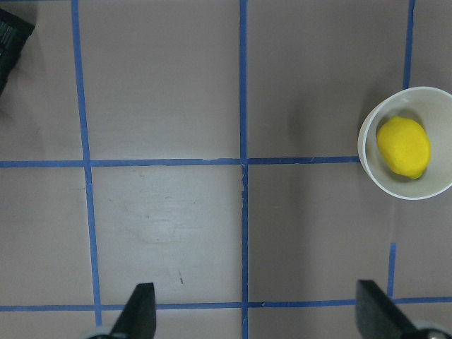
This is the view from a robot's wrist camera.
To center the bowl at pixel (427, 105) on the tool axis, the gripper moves 0.27m right and 0.12m up.
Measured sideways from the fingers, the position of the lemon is 0.23m right.
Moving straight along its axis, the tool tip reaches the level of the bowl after 0.31m.
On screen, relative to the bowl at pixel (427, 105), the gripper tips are lower.
